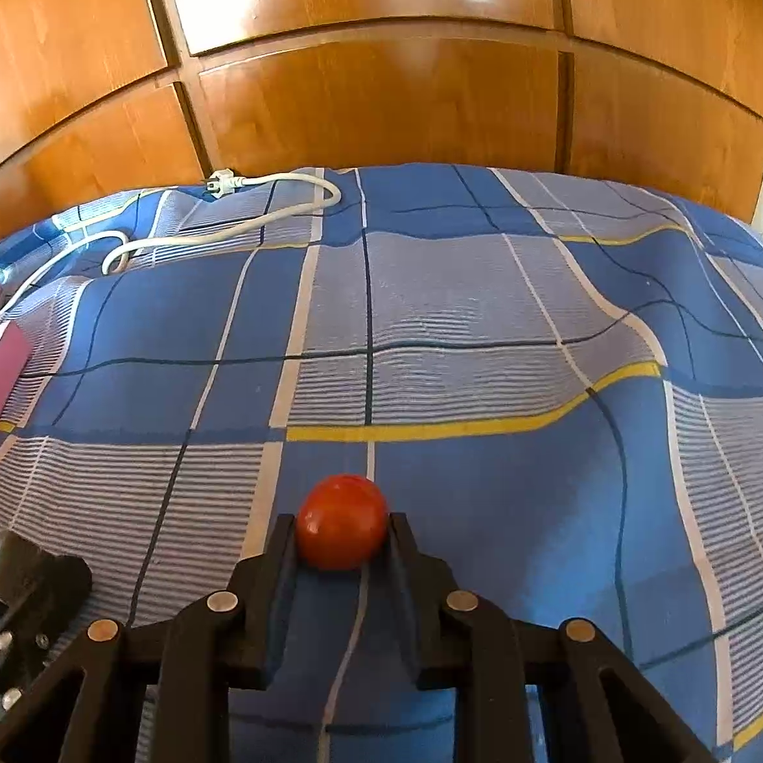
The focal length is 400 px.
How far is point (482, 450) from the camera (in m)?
0.142
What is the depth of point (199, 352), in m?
0.200
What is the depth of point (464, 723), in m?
0.049
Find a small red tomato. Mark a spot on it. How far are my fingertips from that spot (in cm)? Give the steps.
Where the fingertips would meet: at (343, 527), depth ≈ 12.9 cm
Small red tomato: at (343, 517), depth ≈ 10.6 cm
Forward = object depth - fingertip depth = 10.6 - 12.9 = -2.3 cm
Right of the fingertips ≈ 0.0 cm
Down from the fingertips ≈ -1.0 cm
Straight-line distance = √(forward² + right² + down²) = √((-2.3)² + 0.0² + (-1.0)²) = 2.5 cm
